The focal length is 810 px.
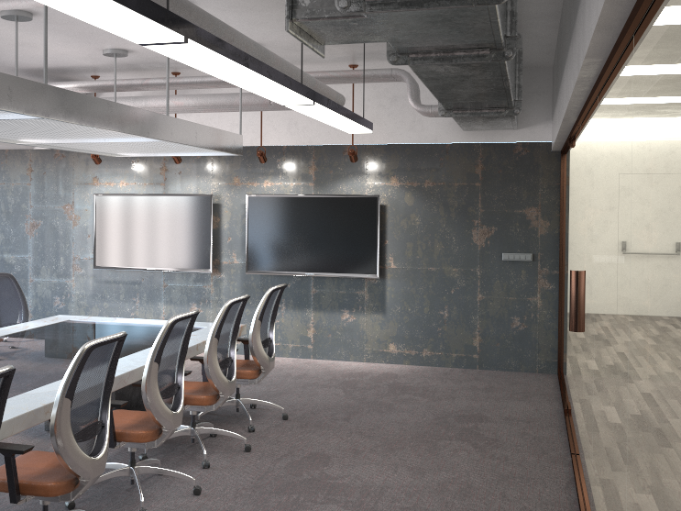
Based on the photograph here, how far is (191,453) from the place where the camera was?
233 inches

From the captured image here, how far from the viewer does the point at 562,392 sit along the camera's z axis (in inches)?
316

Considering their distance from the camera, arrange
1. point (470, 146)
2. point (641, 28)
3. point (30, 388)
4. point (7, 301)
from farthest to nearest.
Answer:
point (470, 146) → point (7, 301) → point (30, 388) → point (641, 28)

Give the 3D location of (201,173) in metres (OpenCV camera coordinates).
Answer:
(-1.72, -1.01, 9.91)

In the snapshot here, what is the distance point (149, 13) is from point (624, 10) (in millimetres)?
1622

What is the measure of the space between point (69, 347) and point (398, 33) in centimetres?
348

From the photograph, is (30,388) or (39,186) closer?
(30,388)

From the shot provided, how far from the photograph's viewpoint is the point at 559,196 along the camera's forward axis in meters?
8.99

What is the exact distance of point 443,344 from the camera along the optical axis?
936cm

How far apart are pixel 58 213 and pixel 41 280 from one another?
91cm

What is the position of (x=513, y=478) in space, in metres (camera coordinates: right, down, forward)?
(1.15, 1.49, 5.57)

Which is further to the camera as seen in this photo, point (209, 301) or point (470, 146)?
point (209, 301)

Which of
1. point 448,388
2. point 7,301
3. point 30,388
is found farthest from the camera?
point 448,388

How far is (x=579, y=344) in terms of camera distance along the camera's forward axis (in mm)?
5689

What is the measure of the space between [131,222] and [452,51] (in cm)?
641

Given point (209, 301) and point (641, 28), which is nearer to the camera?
point (641, 28)

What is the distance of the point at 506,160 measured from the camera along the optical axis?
9093 millimetres

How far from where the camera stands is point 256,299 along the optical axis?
9.84 meters

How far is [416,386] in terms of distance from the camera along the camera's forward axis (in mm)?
8330

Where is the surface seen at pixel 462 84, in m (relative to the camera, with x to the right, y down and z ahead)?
(0.86, -1.21, 5.78)

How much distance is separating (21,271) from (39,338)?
4657 millimetres

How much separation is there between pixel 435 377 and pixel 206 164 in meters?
3.75

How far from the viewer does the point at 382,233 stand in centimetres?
945
